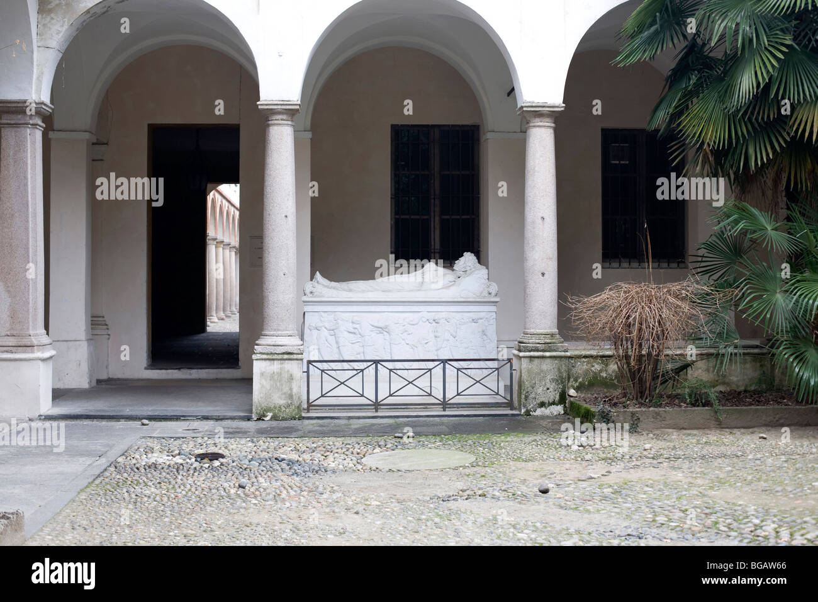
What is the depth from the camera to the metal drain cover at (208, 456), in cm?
754.7
